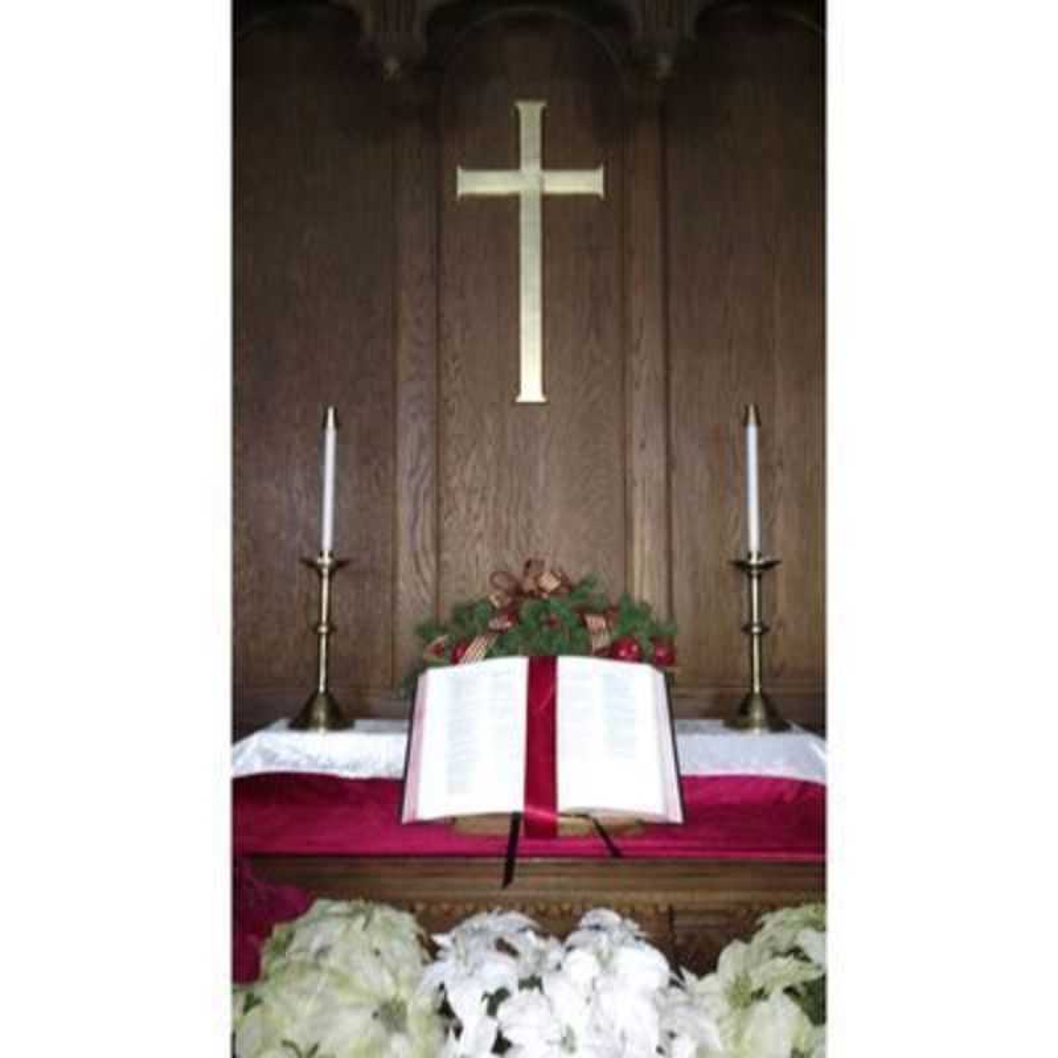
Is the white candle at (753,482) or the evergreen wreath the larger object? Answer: The evergreen wreath
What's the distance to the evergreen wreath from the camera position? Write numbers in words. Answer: Eleven feet
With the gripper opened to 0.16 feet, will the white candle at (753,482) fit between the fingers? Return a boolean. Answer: True
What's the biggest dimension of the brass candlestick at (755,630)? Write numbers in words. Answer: One foot
